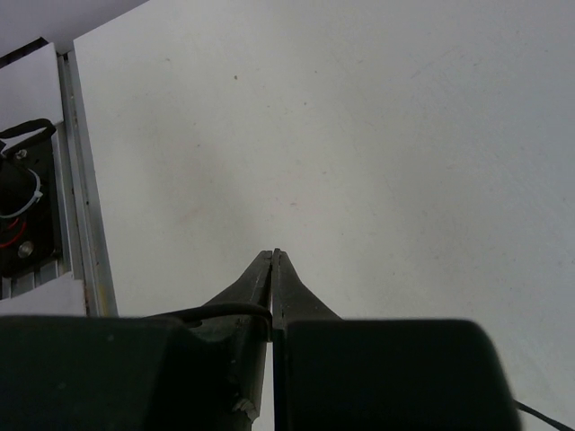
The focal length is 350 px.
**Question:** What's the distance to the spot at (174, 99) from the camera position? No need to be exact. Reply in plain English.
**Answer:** It's 451 mm away.

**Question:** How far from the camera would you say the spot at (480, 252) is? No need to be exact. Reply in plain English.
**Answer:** 291 mm from the camera.

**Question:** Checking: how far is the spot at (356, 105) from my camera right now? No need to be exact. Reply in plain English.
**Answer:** Somewhere near 380 mm.

